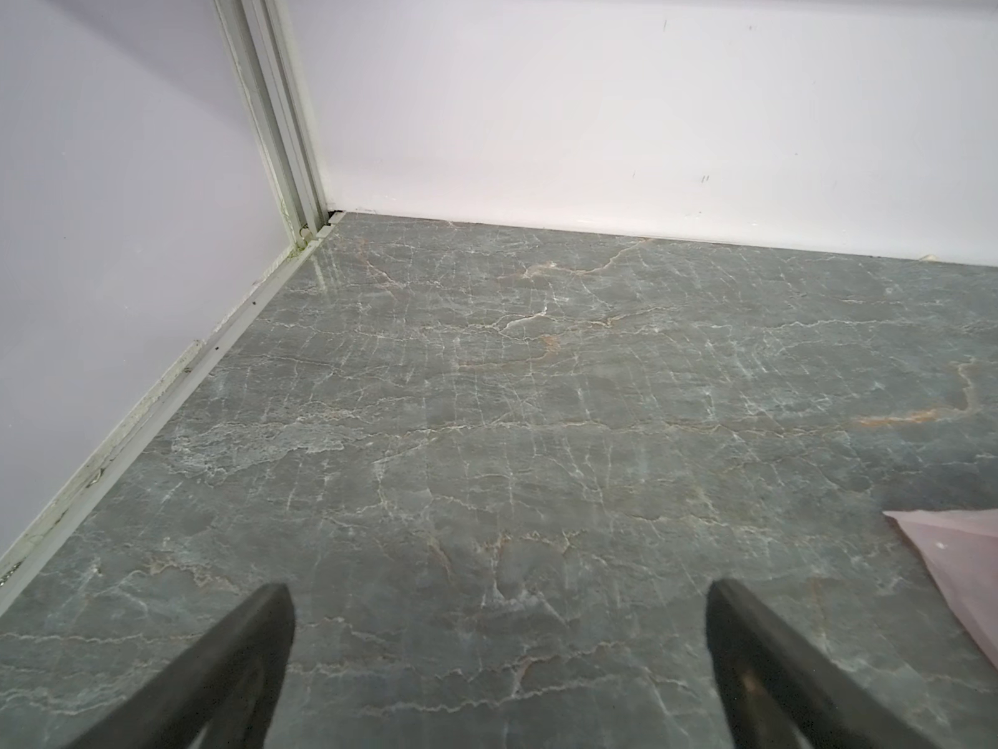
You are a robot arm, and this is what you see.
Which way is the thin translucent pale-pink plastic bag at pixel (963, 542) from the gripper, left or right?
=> right
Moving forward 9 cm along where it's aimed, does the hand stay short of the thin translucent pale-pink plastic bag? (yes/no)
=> no
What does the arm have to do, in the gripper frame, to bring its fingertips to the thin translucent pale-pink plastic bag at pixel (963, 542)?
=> 20.1 cm right, 5.3 cm down, 6.4 cm forward
